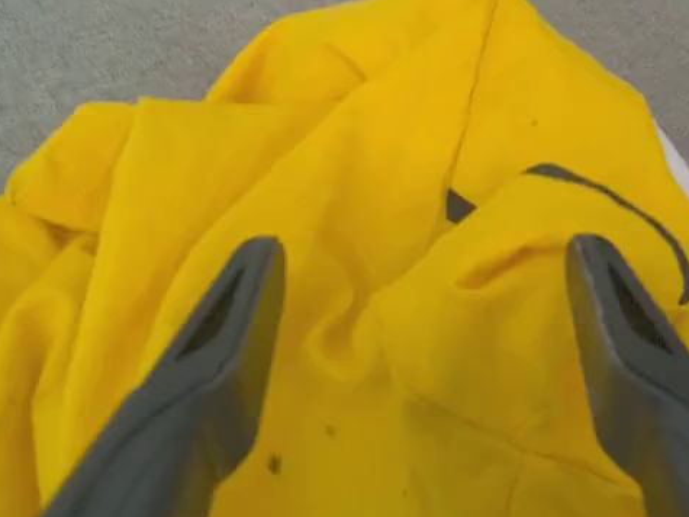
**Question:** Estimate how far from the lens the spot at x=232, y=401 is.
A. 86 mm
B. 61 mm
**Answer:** A

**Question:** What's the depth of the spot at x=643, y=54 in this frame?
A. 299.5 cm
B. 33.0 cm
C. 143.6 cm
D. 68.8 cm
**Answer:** B

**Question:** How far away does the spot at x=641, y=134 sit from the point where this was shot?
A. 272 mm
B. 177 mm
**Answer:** B

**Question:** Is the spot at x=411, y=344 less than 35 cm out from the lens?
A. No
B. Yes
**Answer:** B

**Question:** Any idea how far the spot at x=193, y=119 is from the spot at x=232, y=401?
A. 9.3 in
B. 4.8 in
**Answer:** B

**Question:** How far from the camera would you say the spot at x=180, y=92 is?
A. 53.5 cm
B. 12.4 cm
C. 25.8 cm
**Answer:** C

